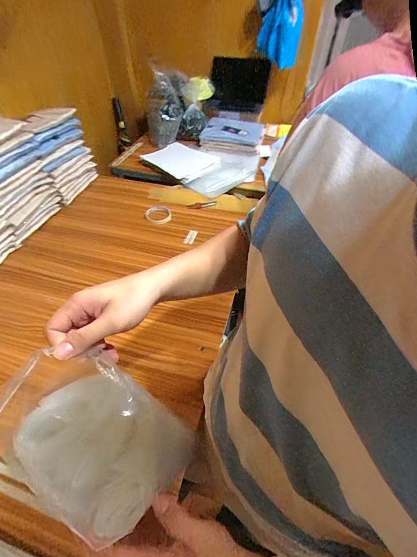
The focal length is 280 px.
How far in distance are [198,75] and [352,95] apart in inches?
54.41

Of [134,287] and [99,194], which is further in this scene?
[99,194]

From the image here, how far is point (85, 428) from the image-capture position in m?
0.293

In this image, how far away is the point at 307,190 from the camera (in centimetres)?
25.4

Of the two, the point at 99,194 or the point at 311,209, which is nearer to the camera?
the point at 311,209

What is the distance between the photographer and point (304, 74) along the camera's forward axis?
1.251 meters

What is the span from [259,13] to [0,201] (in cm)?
114.9

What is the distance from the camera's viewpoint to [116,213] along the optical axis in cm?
94.6

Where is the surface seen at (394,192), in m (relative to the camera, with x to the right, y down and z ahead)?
(0.124, -0.057, 0.195)

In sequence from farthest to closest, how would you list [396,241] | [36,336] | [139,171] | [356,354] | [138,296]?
[139,171] → [36,336] → [138,296] → [356,354] → [396,241]

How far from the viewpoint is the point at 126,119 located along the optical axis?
1.530 m

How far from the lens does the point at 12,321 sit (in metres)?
0.656

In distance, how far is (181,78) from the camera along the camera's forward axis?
1.256m

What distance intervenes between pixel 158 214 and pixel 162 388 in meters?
0.583

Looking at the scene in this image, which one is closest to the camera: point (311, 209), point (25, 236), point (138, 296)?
point (311, 209)

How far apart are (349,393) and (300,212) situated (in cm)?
15.0

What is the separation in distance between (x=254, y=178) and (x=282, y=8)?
61.6cm

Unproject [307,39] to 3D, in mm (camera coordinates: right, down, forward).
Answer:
(394, -960, 1147)

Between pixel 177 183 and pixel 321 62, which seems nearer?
pixel 177 183

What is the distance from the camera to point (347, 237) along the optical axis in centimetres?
21.4

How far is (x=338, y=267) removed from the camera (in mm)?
218

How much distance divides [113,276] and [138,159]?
65.0 cm

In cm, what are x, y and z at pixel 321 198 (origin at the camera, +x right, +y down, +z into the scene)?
(9.3, -6.7, 24.1)
